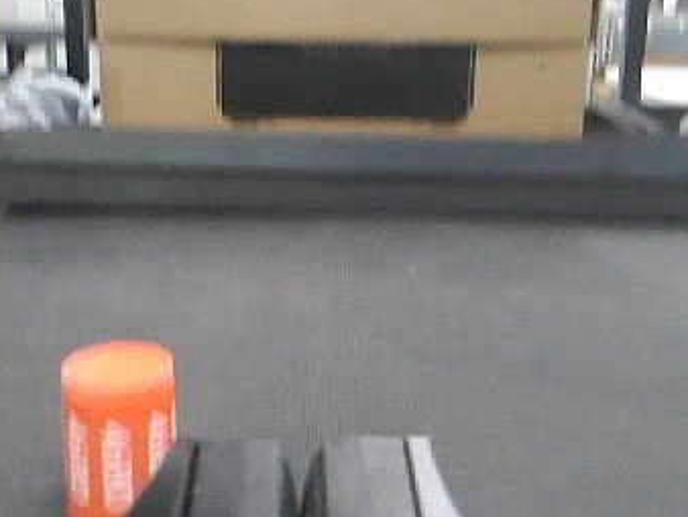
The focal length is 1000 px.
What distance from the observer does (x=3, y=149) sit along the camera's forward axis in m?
0.902

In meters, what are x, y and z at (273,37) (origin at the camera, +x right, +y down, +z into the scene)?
(-0.063, -0.199, 0.896)

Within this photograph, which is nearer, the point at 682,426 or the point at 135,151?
the point at 682,426

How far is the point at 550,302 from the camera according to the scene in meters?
0.734

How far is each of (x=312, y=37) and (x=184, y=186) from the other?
0.587 ft

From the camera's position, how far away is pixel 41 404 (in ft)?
1.806

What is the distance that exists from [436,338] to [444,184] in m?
0.289

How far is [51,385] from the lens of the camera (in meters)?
0.575

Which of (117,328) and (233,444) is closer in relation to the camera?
(233,444)

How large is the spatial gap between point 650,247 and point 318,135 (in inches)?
11.79

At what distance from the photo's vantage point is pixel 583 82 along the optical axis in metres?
1.004

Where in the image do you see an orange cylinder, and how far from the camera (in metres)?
[119, 442], 0.390 metres

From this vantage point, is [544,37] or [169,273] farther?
[544,37]

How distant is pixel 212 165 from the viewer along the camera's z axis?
90.9cm

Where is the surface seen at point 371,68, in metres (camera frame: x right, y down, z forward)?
(0.025, -0.174, 0.916)

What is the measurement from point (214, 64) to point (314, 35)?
94 millimetres

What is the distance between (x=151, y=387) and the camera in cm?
39.5

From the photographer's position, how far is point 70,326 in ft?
2.181
